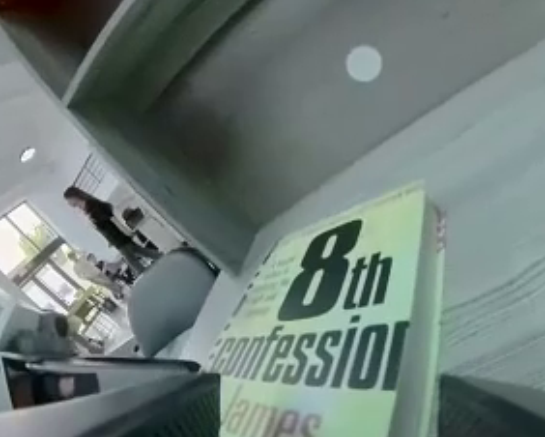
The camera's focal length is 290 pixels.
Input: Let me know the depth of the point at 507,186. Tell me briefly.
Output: From the viewpoint of this photo, the point at 507,186 is 159 mm away.
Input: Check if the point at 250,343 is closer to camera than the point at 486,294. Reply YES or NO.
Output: NO
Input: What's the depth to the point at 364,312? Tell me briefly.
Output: The point at 364,312 lies at roughly 132 mm from the camera.
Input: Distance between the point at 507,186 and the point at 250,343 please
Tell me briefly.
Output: The point at 507,186 and the point at 250,343 sit about 197 mm from each other.
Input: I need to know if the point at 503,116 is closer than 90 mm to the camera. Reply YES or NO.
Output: NO
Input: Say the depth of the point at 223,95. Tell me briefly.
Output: The z-distance from the camera to the point at 223,95 is 425 mm.
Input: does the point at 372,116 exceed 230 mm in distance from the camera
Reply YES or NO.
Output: YES
